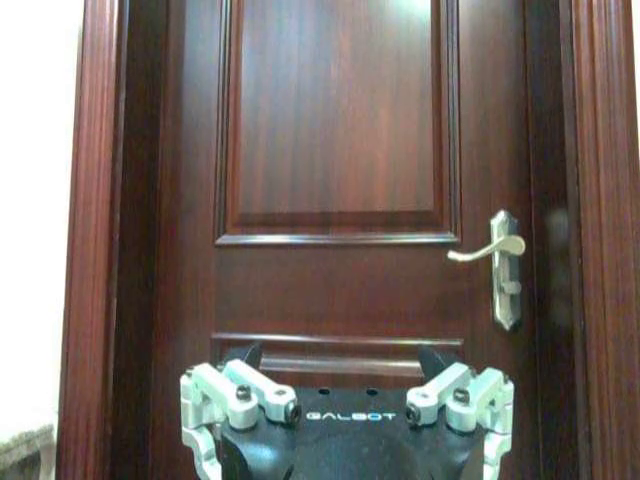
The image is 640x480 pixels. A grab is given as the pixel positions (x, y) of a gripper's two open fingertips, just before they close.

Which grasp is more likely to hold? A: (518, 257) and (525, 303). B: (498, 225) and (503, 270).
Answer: B

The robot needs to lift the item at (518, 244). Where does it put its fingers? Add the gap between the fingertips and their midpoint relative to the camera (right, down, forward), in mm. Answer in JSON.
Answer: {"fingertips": [[479, 239], [481, 266]], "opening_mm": 33, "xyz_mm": [250, 12, 526]}

